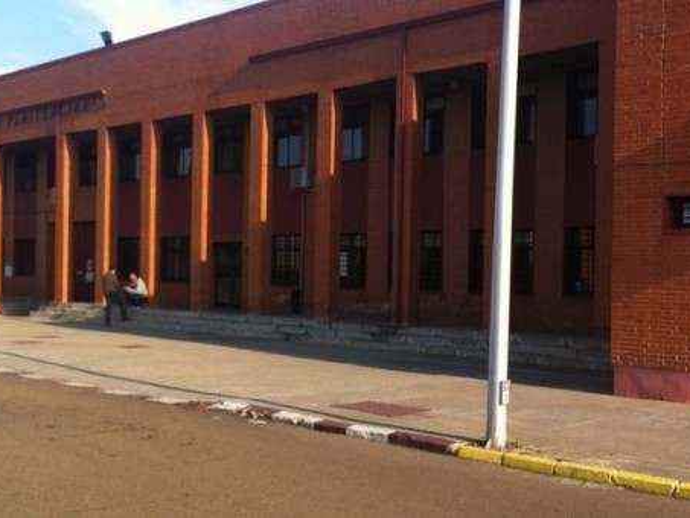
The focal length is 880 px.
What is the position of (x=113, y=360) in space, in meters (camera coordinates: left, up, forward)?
(4.49, -1.96, 17.11)

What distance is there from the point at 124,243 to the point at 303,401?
68.4 ft

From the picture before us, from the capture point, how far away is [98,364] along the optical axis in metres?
16.3

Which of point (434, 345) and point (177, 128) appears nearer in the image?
point (434, 345)

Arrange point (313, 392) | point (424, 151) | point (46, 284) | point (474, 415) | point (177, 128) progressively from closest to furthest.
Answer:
point (474, 415) → point (313, 392) → point (424, 151) → point (177, 128) → point (46, 284)

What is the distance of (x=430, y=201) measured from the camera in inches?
887

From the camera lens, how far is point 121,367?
52.0 ft

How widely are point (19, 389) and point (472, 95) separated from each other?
1344 cm

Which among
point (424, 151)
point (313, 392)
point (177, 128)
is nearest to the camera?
point (313, 392)

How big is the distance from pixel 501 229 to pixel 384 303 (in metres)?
14.2

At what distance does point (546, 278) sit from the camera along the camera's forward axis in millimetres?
20366

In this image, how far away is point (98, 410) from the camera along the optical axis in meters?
11.0

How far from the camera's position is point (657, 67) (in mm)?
12409

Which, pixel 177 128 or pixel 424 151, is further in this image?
pixel 177 128

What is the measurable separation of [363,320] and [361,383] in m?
8.71

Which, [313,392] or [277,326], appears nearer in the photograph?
[313,392]

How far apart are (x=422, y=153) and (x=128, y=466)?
16047mm

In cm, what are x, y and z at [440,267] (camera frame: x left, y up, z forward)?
(-242, -21, 2231)

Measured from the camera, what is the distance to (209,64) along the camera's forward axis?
26.0m

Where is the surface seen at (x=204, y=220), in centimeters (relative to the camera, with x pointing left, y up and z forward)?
(418, 116, 2636)

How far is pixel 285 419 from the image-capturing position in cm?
1070

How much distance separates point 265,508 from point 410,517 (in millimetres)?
1050

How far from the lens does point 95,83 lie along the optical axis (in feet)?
98.5
